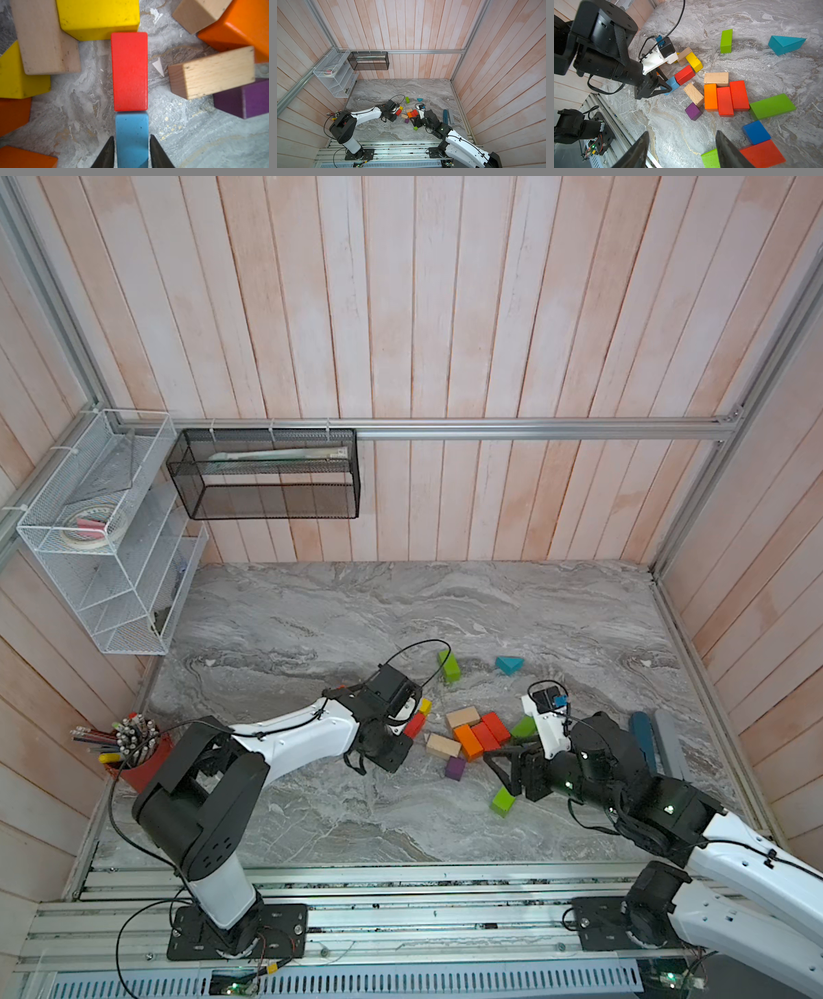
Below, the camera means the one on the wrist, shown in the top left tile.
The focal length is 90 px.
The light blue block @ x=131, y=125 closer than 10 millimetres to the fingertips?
No
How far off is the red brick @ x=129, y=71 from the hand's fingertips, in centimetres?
6.5 centimetres
